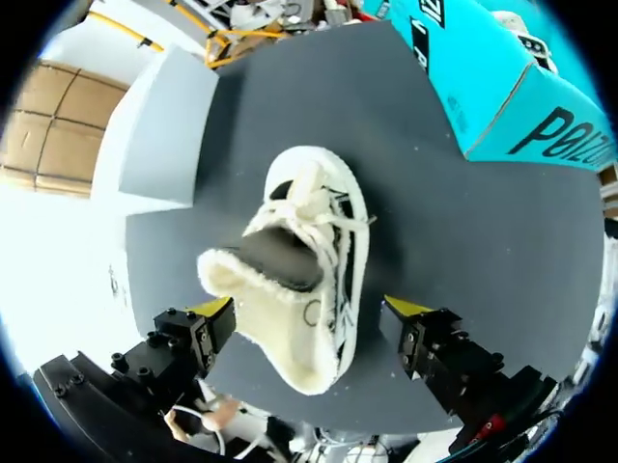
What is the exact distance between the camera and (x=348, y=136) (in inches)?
8.55

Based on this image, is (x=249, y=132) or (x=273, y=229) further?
(x=249, y=132)

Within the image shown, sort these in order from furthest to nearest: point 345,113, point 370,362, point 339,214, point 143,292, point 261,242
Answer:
point 143,292 > point 345,113 > point 370,362 > point 339,214 > point 261,242

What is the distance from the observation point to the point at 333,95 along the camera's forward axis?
0.740 feet

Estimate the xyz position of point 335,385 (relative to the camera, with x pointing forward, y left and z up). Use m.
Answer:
(0.203, -0.034, -0.199)

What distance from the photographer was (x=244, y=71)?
0.29 m

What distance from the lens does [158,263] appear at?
34.6cm

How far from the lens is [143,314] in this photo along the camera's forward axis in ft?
1.29

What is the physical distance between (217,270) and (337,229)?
0.308 feet

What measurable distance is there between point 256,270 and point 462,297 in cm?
20.4

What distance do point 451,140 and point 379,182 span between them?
4.11 inches

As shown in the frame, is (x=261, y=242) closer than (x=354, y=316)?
Yes

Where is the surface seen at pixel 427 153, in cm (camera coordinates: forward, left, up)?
(18.4, -12.8, 8.2)

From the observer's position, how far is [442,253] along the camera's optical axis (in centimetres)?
17.5

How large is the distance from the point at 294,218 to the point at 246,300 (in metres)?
0.08

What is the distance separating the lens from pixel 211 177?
29.1cm

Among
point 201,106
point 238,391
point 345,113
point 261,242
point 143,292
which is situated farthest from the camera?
point 143,292

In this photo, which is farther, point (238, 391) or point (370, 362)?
point (238, 391)

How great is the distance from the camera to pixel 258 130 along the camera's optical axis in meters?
0.26

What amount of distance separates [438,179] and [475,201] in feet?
0.16

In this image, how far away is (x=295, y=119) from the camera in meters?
0.24

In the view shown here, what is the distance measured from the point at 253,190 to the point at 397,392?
0.32 metres

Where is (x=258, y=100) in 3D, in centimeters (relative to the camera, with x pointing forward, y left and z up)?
(26.9, 8.0, 20.2)
